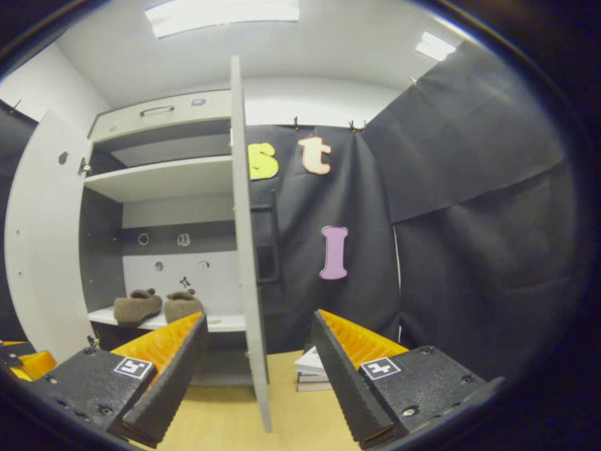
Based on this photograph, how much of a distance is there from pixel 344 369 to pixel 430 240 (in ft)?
2.918

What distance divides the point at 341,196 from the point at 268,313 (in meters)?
0.691

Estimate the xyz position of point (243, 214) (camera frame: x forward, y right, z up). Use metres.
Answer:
(0.169, -0.046, 0.011)

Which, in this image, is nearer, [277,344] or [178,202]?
[178,202]

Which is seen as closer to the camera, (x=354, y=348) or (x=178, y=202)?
(x=354, y=348)

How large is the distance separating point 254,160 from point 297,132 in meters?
0.317

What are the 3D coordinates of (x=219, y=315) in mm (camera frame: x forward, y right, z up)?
(485, -204, -270)

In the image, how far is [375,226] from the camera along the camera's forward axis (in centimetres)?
97.6

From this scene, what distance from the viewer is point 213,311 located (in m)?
0.595

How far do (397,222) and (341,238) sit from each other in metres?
0.291

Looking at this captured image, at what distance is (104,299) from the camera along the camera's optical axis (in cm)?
37.2

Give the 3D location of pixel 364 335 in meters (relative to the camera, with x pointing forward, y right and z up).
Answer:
(0.106, 0.041, -0.071)

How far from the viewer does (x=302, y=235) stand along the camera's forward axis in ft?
3.117

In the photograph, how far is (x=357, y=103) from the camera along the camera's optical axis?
125.2cm

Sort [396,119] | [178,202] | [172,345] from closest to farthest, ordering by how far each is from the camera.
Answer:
[172,345], [178,202], [396,119]

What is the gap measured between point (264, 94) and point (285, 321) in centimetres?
148.5

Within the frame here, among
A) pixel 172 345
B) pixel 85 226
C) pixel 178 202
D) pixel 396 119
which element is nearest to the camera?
pixel 172 345

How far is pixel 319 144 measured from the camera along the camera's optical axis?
1.056m

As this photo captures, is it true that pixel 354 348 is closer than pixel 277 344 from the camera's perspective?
Yes

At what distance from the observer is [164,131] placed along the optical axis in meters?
0.434

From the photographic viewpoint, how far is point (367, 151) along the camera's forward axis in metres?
1.057

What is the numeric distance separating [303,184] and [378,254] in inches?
20.30

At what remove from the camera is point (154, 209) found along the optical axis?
0.589m
